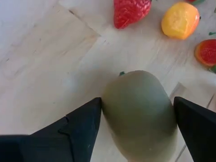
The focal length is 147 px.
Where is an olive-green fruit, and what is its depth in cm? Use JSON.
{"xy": [139, 113], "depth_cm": 9.0}
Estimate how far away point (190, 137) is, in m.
0.084
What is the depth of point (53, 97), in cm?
12.0
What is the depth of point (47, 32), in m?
0.119
